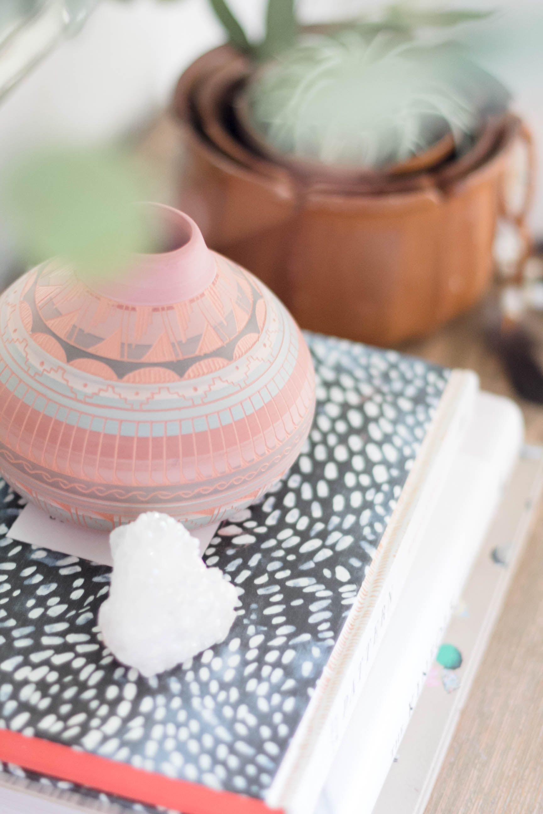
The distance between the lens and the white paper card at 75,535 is twenty inches.
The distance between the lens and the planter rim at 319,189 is twenty-four inches.
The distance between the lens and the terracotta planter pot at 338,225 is twenty-four inches.
